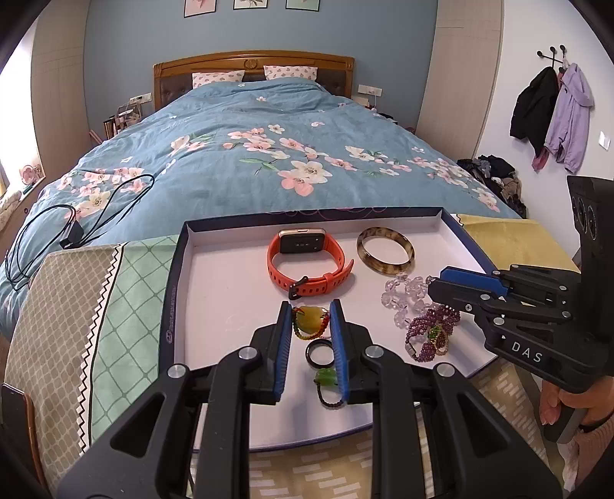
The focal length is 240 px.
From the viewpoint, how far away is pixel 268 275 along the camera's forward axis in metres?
0.198

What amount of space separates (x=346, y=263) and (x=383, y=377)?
0.516 ft

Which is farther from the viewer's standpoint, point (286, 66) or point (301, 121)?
point (286, 66)

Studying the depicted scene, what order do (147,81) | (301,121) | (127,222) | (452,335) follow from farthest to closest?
(147,81)
(301,121)
(127,222)
(452,335)

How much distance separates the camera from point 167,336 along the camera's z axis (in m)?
0.121

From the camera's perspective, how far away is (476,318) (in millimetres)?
120

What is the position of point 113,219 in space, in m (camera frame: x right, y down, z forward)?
(-0.437, -0.062, 0.389)

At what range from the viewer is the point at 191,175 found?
16.15 inches

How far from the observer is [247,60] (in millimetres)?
1463

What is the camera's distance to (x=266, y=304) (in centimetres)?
17.7

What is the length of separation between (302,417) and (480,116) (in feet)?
7.234

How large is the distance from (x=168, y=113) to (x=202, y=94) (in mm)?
407

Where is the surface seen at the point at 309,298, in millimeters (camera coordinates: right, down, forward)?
(0, 40, 186)

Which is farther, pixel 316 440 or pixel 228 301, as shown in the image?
pixel 228 301

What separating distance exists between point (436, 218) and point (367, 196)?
205mm

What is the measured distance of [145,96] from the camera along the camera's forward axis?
1454mm

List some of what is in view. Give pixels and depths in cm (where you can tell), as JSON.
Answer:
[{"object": "yellow-stone beaded ring", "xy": [309, 321]}, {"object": "orange smartwatch", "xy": [307, 261], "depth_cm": 21.5}, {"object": "brown bangle", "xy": [386, 250]}, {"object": "purple bead bracelet", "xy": [426, 334]}, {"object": "green-stone cord ring", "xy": [328, 384]}, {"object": "black ring", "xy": [319, 352]}]

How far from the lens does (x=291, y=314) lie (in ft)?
0.380
